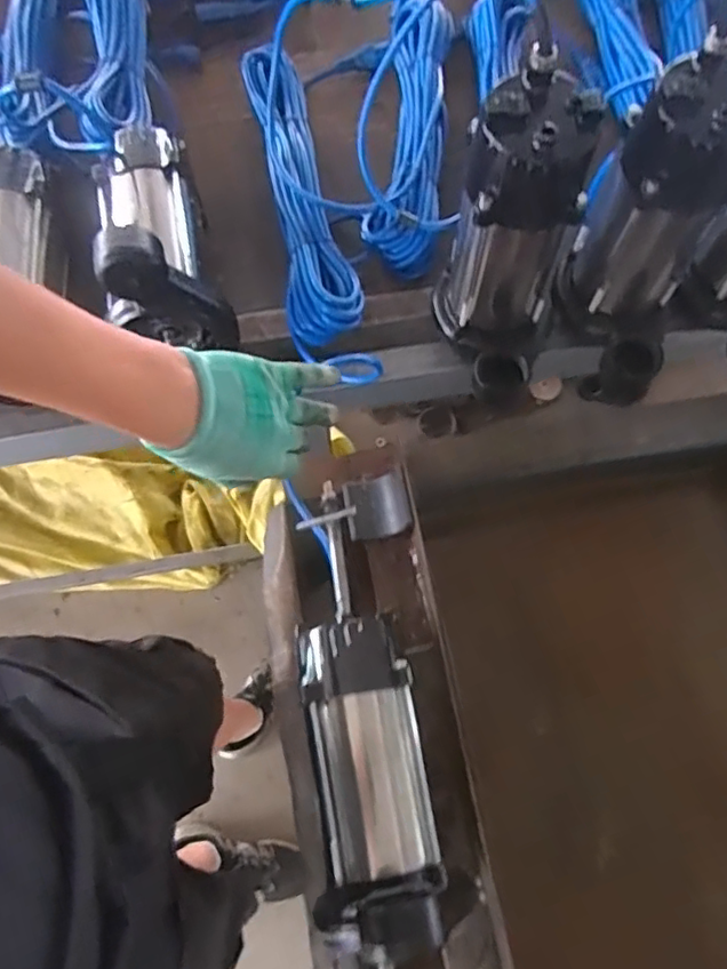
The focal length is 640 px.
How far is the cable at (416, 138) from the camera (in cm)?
69.0
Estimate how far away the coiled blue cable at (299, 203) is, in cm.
65.7
